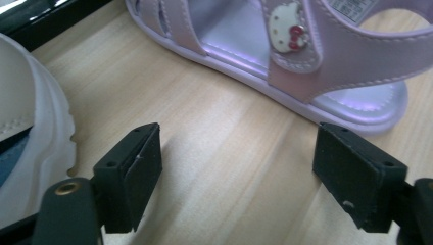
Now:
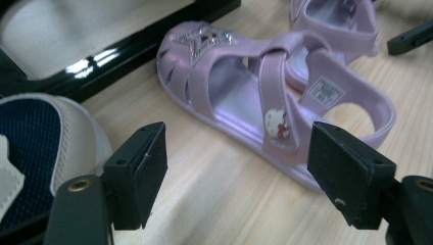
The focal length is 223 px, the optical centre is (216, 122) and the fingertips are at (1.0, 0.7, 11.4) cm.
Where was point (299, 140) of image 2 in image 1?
[323, 50]
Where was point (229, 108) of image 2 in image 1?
[222, 37]
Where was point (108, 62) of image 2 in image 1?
out of view
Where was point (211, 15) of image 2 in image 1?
out of view
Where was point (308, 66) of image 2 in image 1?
out of view
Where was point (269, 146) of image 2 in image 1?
[276, 74]
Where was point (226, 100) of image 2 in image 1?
[216, 28]
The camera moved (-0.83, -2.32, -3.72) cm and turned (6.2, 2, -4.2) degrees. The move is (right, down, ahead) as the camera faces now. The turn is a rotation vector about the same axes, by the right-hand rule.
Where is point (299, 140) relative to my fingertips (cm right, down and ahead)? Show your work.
In image 1: (323, 50)
Lens distortion: small
Corrected for the turn = (323, 50) rotated by (-6.2, -2, 4.2) degrees = (315, 84)
Disparity in y = 84 - 140 = -56 px
Pixels from centre = 84 - 122 = -38 px
Depth = (focal length × move down - pixels from centre × move ahead) / disparity = (223 × (-2.32) - (-38) × (-3.72)) / (-56) = (-517.36 - 141.36) / (-56) = -658.72 / (-56) = 11.8 cm
Right of the camera = (x - centre x) × depth / focal length = (299 - 216) × 11.8 / 223 = 4.4 cm
Down from the camera = (y - centre y) × depth / focal length = (140 - 122) × 11.8 / 223 = 1.0 cm
From the fingertips = (right, down, depth) - fingertips = (4.4, 1.0, 11.8) - (1.0, 0.7, 11.4) = (3.4, 0.3, 0.4) cm
Between the fingers? maybe
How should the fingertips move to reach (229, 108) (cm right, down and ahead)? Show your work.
In image 1: (222, 37)
Lens distortion: small
Corrected for the turn = (222, 37) rotated by (-6.2, -2, 4.2) degrees = (219, 64)
Disparity in y = 64 - 108 = -44 px
Pixels from centre = 64 - 122 = -58 px
Depth = (focal length × move down - pixels from centre × move ahead) / disparity = (223 × (-2.32) - (-58) × (-3.72)) / (-44) = (-517.36 - 215.76) / (-44) = -733.12 / (-44) = 16.7 cm
Right of the camera = (x - centre x) × depth / focal length = (229 - 216) × 16.7 / 223 = 1.0 cm
Down from the camera = (y - centre y) × depth / focal length = (108 - 122) × 16.7 / 223 = -1.0 cm
From the fingertips = (right, down, depth) - fingertips = (1.0, -1.0, 16.7) - (1.0, 0.7, 11.4) = (0.0, -1.7, 5.3) cm
Between the fingers? no
